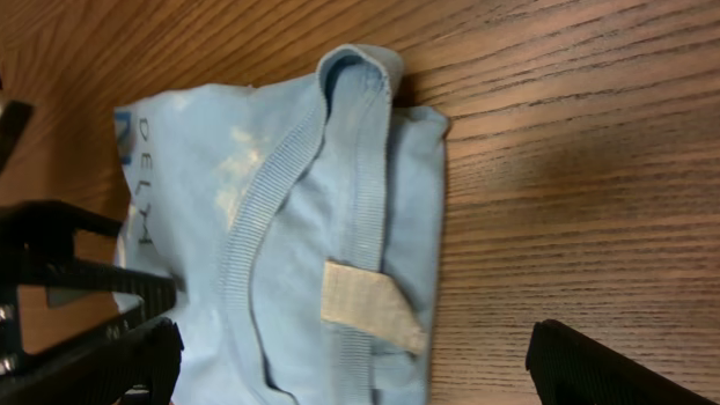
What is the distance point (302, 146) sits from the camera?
0.532 ft

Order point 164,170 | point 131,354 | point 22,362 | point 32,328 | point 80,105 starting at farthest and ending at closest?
point 32,328 → point 80,105 → point 164,170 → point 22,362 → point 131,354

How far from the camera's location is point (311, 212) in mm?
167

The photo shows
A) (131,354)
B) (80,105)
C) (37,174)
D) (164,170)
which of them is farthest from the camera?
(37,174)

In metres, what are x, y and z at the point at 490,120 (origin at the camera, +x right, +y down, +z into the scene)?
(0.055, -0.035, 0.160)

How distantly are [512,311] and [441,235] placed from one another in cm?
4.6

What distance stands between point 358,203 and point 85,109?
0.820 feet

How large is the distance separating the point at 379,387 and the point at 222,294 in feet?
0.290

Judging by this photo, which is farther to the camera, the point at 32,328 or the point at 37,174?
the point at 32,328

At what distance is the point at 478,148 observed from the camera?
164 millimetres

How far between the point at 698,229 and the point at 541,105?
0.071 metres

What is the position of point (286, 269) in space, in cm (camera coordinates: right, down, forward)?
(-3.4, 3.1, 17.3)

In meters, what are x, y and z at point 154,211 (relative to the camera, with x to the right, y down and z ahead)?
(-0.112, 0.005, 0.203)

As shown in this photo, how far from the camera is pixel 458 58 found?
0.532 ft

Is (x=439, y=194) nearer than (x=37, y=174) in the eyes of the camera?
Yes

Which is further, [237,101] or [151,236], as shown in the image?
[151,236]

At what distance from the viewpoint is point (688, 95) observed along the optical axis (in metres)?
0.132

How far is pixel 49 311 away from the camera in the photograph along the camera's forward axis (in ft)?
1.129

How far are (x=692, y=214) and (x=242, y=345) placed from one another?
19.7 centimetres

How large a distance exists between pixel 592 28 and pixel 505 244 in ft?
0.297

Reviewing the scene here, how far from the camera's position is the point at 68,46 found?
276mm

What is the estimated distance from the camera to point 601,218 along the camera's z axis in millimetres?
148

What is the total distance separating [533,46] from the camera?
0.492 feet
